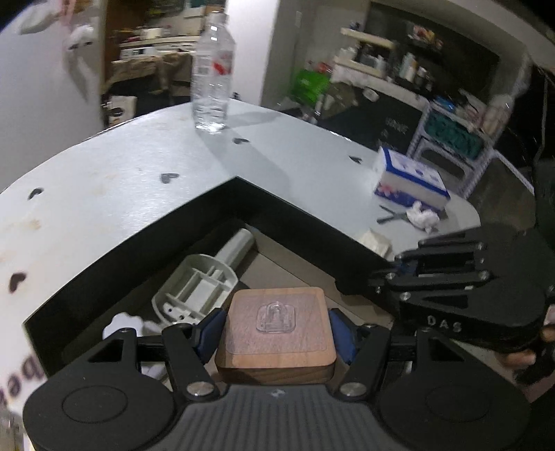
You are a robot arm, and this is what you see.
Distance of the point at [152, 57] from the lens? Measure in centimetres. 72cm.
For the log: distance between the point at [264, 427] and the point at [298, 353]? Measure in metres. 0.07m.
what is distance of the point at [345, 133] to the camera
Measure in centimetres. 145cm.
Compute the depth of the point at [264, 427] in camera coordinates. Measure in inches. 2in.
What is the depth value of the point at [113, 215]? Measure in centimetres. 25cm.
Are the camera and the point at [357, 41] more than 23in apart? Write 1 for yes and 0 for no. 1
